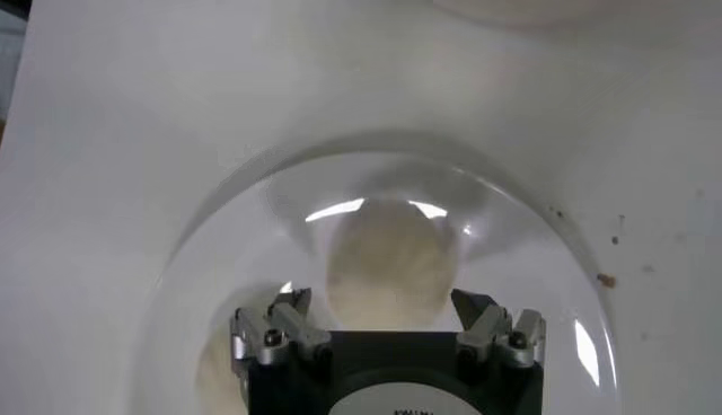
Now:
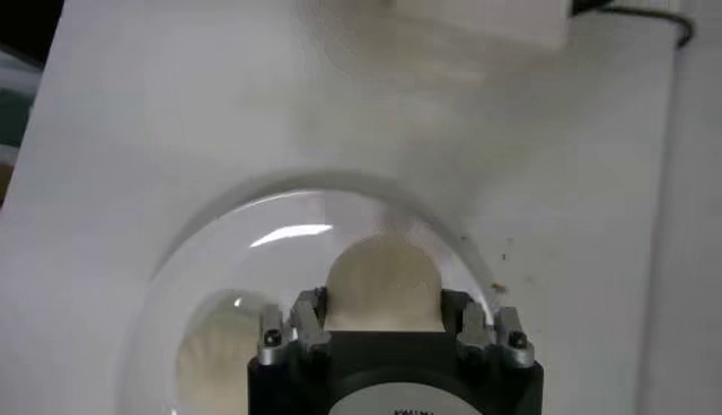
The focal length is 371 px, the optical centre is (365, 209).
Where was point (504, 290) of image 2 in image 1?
[612, 283]
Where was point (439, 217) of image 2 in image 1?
[526, 187]
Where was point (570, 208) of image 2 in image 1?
[707, 173]
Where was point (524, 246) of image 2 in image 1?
[640, 225]
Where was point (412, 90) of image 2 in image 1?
[489, 20]
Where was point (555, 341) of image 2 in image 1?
[683, 351]
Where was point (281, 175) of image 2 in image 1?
[320, 136]
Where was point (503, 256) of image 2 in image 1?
[614, 239]
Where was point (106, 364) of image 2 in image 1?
[118, 369]
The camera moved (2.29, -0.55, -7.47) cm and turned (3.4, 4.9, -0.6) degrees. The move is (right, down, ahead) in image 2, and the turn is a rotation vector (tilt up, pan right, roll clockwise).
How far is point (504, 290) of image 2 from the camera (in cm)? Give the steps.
In image 1: (612, 283)
Lens distortion: small
Corrected for the turn = (612, 283) rotated by (-3.4, -4.9, 0.6) degrees = (571, 304)
Parallax in x = 571 - 504 = 67 px
Pixels from centre = 571 - 365 = 206 px
Depth = (focal length * move right - pixels from centre * move ahead) / parallax = (371 * 2.29 - 206 * (-7.47)) / 67 = (849.59 - (-1538.82)) / 67 = 2388.41 / 67 = 35.6 cm
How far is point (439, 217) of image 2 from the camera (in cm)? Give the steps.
In image 1: (526, 187)
Lens distortion: small
Corrected for the turn = (526, 187) rotated by (-3.4, -4.9, 0.6) degrees = (489, 211)
Parallax in x = 489 - 439 = 50 px
Pixels from centre = 489 - 365 = 124 px
Depth = (focal length * move right - pixels from centre * move ahead) / parallax = (371 * 2.29 - 124 * (-7.47)) / 50 = (849.59 - (-926.28)) / 50 = 1775.87 / 50 = 35.5 cm
